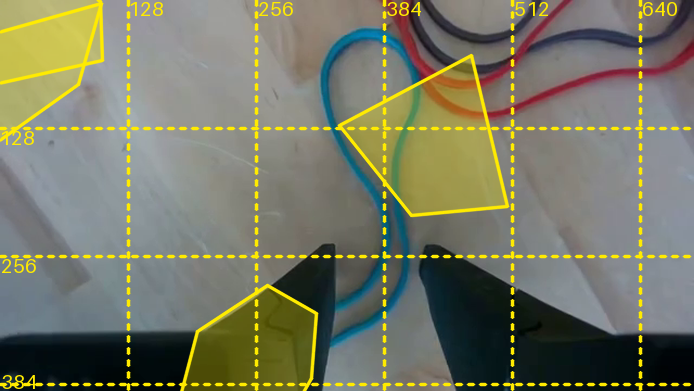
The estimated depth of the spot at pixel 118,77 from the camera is 9 cm.
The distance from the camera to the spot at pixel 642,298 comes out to 10 cm.
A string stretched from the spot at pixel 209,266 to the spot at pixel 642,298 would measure 13 cm.
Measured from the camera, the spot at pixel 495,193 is 10 cm away.
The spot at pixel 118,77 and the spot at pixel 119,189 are 3 cm apart.
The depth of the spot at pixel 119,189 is 10 cm.
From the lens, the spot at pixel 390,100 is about 9 cm away.
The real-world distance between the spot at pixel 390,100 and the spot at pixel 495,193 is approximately 4 cm.
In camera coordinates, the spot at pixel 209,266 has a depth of 10 cm.
